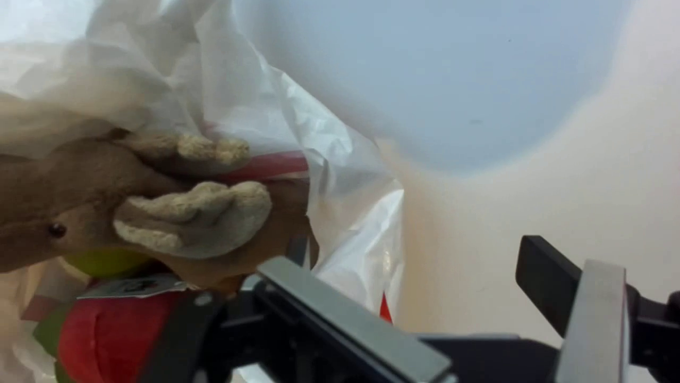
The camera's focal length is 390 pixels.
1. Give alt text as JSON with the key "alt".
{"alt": "Brown plush moose in a white plastic bag, with black and grey gripper fingers in the foreground"}
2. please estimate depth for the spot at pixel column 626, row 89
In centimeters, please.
24.9 cm
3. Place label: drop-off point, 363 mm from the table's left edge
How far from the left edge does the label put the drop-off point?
363 mm
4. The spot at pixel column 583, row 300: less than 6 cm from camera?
no
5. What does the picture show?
A robot gripper is over a pale surface beside a white plastic bag holding a brown plush moose and some red and green items.
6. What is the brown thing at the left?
A plush moose
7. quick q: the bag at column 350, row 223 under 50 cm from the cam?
yes
